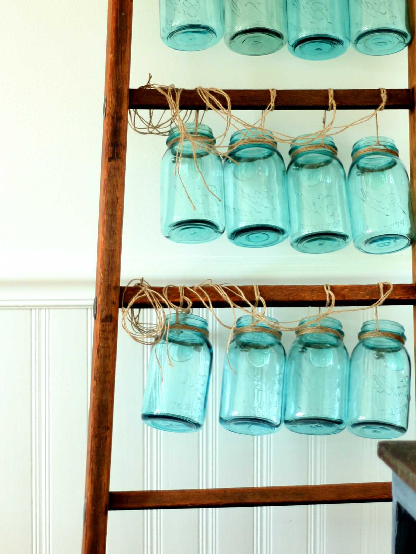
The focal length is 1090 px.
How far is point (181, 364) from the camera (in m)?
1.85
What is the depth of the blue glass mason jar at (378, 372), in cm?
181.5
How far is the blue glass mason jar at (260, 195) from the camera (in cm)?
180.9
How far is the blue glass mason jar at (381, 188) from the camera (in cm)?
184.1
